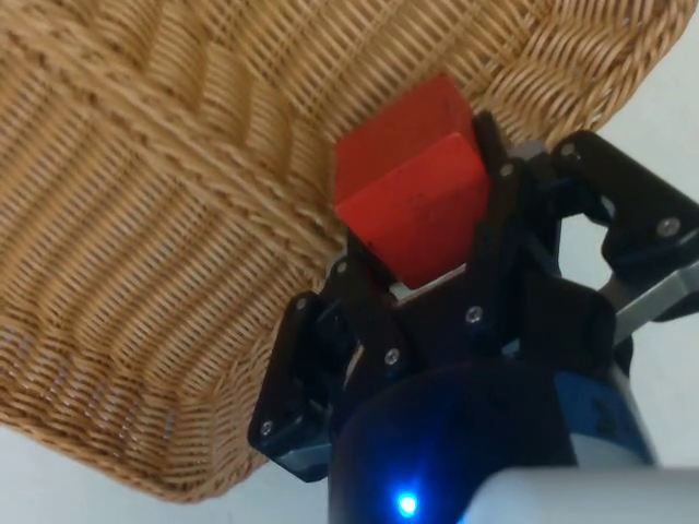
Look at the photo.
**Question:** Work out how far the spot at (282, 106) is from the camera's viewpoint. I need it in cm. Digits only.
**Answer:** 32.3

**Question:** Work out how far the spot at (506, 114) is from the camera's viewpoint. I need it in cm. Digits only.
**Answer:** 32.3

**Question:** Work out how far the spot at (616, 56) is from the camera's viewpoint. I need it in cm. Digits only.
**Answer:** 29.1

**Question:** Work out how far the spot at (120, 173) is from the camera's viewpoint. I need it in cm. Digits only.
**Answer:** 34.8

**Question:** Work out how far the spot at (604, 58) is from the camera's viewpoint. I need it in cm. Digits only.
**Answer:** 29.5

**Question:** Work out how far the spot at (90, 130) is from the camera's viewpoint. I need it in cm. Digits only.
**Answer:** 33.5

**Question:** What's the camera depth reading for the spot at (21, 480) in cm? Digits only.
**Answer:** 48.0

